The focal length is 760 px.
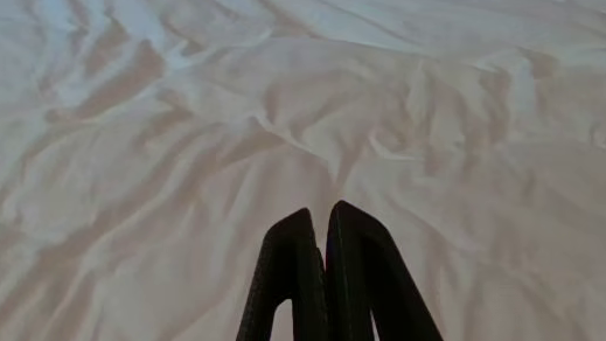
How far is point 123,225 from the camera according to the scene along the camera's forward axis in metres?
0.488

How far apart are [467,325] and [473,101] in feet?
0.855

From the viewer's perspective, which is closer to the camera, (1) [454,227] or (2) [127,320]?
(2) [127,320]

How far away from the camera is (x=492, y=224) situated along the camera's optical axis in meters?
0.524

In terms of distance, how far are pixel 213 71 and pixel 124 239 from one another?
22.6 centimetres

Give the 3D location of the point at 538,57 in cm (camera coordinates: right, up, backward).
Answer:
(21.3, 10.0, -72.4)

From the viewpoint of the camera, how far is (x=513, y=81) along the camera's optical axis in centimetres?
68.6

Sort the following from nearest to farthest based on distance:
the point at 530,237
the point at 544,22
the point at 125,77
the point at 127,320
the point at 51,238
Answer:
the point at 127,320 → the point at 51,238 → the point at 530,237 → the point at 125,77 → the point at 544,22

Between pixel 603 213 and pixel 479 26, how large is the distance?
286 mm

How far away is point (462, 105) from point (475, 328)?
252 millimetres

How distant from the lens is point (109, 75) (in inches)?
25.20

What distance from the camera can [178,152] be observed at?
1.840 ft

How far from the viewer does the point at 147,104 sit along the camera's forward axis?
60.8cm

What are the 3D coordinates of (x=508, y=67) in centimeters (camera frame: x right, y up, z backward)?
(18.2, 9.0, -70.8)

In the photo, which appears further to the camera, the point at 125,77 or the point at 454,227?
the point at 125,77

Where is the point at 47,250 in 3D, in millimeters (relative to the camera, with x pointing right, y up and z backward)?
(-160, -50, -463)

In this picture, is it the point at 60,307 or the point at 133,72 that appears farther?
the point at 133,72

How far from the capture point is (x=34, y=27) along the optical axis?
69.7 centimetres

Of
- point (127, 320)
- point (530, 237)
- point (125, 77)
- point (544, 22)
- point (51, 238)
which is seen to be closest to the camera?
point (127, 320)

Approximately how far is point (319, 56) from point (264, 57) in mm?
49

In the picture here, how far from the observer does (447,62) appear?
0.705 metres

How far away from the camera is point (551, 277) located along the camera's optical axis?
48.6cm

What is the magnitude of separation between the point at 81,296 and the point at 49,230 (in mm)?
61
